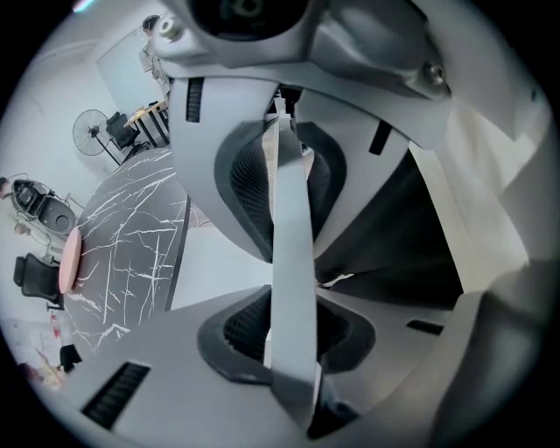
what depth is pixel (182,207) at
22.7 cm or so.
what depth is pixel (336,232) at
9.5 cm or so.
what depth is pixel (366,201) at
7.5 cm or so.
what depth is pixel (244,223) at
9.1 cm or so.
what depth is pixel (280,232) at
7.5 cm or so.
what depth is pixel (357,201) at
7.6 cm or so.
